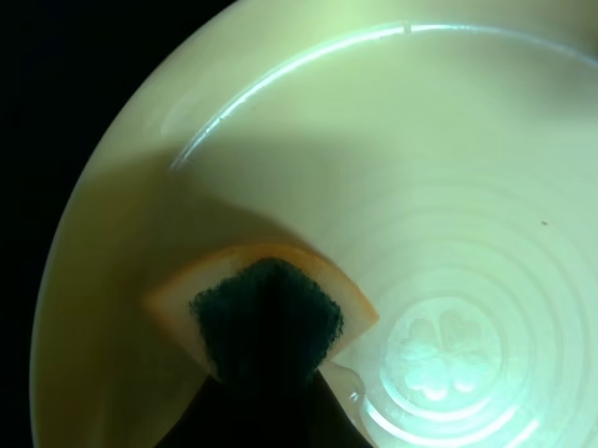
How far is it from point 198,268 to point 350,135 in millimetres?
51

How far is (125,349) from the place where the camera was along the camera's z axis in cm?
9.7

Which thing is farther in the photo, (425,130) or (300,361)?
(425,130)

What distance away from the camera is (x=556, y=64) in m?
0.107

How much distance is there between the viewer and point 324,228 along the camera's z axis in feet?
0.341

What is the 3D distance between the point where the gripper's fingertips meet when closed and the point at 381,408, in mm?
35

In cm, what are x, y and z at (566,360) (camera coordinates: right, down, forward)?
(6.9, 3.5, 11.0)

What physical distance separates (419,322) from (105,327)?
79 mm

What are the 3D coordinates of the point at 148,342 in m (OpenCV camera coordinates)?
(-0.038, 0.030, 0.098)

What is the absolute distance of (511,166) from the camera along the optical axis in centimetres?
10.6

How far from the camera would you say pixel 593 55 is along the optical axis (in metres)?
0.108

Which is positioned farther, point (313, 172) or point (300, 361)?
point (313, 172)

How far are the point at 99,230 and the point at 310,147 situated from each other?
0.187 feet

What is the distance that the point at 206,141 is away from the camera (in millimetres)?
100

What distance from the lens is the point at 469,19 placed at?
10.3 cm

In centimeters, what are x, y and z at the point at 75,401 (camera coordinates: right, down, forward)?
(-5.3, 4.2, 9.2)

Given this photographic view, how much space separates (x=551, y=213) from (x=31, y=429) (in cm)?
14.2

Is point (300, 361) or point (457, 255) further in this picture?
point (457, 255)

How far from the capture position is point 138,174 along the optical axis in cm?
9.8

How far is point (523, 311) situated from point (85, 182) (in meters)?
0.115

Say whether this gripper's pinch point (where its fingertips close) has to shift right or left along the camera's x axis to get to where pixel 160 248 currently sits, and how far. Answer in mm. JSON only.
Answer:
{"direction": "left", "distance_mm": 26}

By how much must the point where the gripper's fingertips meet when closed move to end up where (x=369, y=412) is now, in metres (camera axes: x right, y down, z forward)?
(0.027, 0.015, 0.011)

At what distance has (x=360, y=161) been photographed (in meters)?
0.104

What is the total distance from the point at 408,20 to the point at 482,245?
59 mm
